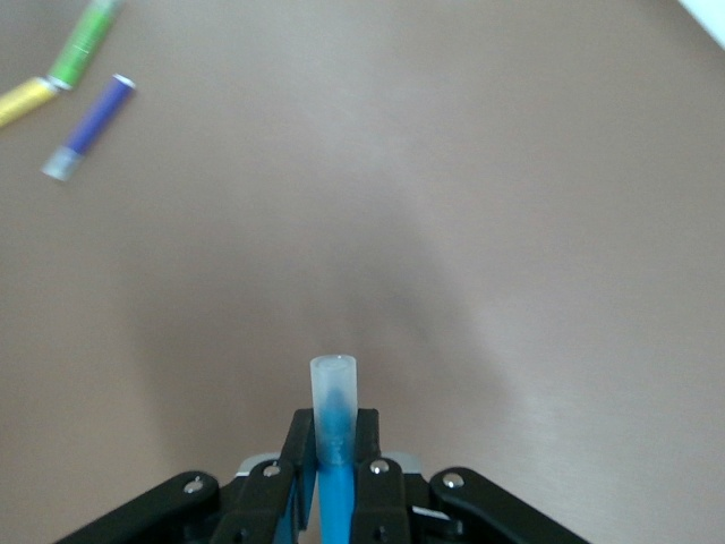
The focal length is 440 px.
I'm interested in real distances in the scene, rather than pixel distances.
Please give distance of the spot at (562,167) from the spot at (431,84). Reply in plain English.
distance from the spot at (562,167) to the spot at (431,84) is roughly 13.8 centimeters
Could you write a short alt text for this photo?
A black gripper holds a bright blue marker with a translucent cap above a plain surface, with more colourful markers lying at the upper left.
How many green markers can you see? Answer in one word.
One
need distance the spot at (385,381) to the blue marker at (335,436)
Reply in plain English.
In the real scene, the spot at (385,381) and the blue marker at (335,436) are separated by 19.8 centimeters, point to point.
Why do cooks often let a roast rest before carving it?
Resting helps the meat hold on to more of its juices when it is sliced.
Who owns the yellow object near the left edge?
I can't tell from the photo who owns it.
